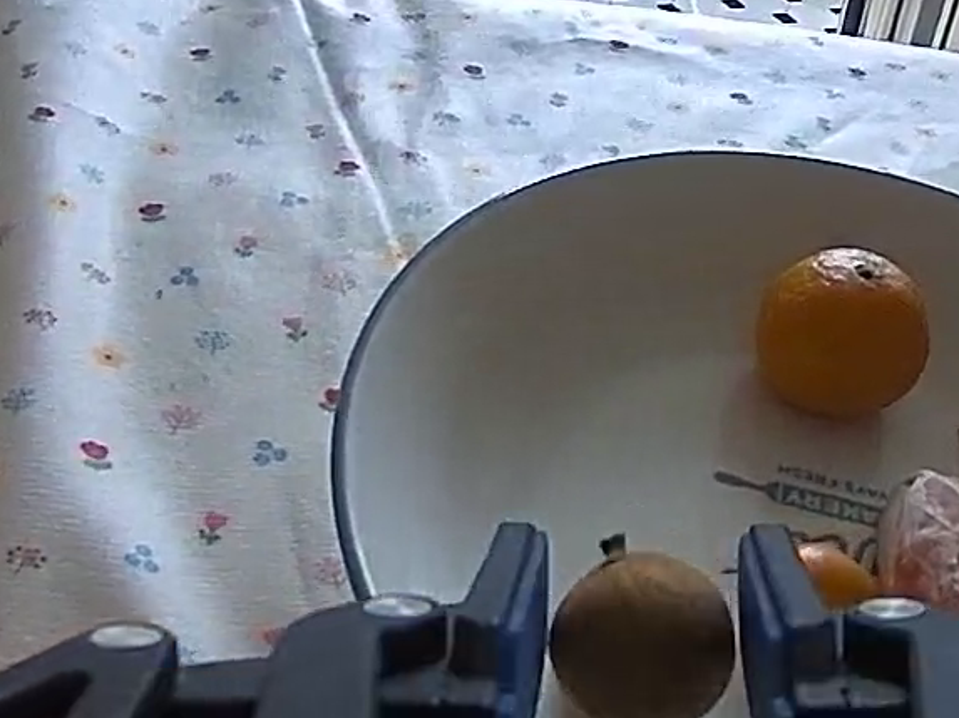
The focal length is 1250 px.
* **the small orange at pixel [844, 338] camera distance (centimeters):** 27.0
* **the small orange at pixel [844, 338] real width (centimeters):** 3.8
